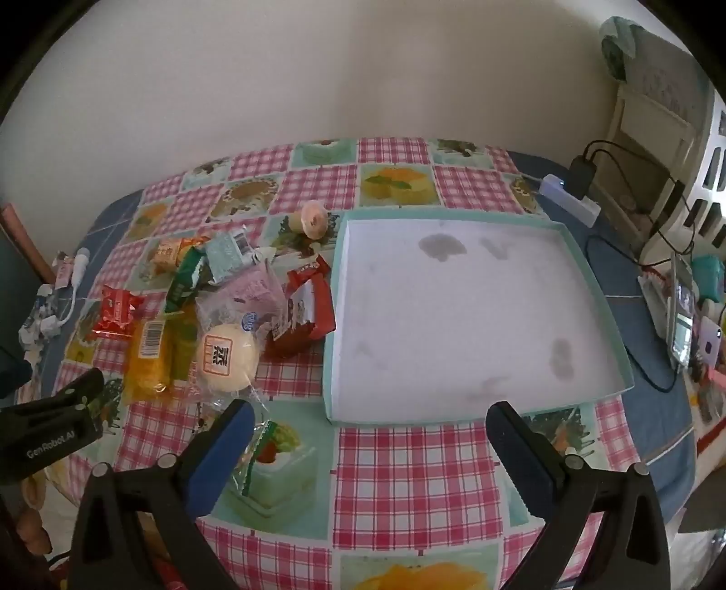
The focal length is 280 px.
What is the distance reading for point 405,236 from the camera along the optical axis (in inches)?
12.49

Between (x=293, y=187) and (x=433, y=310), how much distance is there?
301 millimetres

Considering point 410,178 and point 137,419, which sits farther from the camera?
point 410,178

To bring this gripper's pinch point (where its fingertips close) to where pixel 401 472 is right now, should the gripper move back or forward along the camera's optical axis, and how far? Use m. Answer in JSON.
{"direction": "forward", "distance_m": 0.058}

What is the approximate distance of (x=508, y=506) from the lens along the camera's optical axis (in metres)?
0.156

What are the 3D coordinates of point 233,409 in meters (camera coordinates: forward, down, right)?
(0.087, 0.032, -0.047)

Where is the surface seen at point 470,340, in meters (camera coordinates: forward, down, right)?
(0.244, 0.019, 0.094)

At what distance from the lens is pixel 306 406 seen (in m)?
0.223

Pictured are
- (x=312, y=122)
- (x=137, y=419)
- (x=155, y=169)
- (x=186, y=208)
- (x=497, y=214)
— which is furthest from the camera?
(x=155, y=169)

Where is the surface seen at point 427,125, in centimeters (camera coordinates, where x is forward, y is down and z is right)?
(44.7, -38.6, 11.9)

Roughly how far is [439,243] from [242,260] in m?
0.220

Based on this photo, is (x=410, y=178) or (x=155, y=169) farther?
(x=155, y=169)

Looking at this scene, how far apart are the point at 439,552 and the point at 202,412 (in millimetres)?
231

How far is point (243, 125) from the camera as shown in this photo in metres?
0.434

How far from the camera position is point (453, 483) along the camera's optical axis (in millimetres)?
177

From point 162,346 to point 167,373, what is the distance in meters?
0.028

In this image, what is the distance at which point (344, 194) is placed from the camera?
0.377 m

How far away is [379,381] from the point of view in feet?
0.751

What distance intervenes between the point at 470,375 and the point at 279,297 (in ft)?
0.611

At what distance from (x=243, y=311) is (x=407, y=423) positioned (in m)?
0.171

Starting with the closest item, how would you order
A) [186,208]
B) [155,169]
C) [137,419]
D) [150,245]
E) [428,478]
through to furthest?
[428,478]
[137,419]
[150,245]
[186,208]
[155,169]

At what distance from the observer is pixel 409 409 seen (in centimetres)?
21.5

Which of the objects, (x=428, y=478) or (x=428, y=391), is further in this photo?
(x=428, y=391)

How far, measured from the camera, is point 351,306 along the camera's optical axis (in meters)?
0.269

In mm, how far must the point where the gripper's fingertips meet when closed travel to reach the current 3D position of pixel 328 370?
90

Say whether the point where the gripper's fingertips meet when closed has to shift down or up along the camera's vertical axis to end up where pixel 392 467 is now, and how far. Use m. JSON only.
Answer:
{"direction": "down", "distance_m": 0.075}

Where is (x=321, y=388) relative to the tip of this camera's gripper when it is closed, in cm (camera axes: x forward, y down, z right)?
(10.1, 2.2, -4.1)
